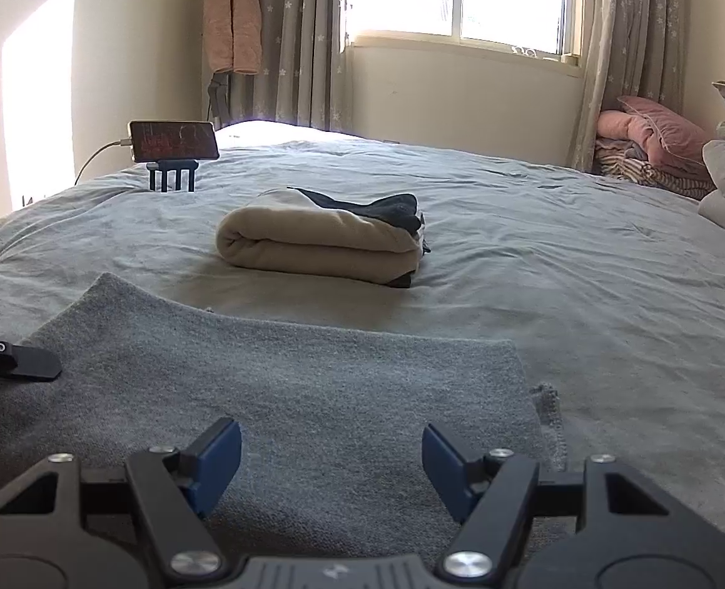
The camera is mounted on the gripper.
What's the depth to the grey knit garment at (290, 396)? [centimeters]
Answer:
Roughly 23.0 centimeters.
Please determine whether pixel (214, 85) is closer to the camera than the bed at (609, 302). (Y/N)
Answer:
N
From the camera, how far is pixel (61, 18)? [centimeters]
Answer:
Looks like 115.3 centimeters.
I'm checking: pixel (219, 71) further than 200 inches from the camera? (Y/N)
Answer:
N
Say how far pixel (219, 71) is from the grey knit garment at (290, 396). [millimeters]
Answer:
~2234 millimeters
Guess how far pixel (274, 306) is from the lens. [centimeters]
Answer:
36.5 centimeters.
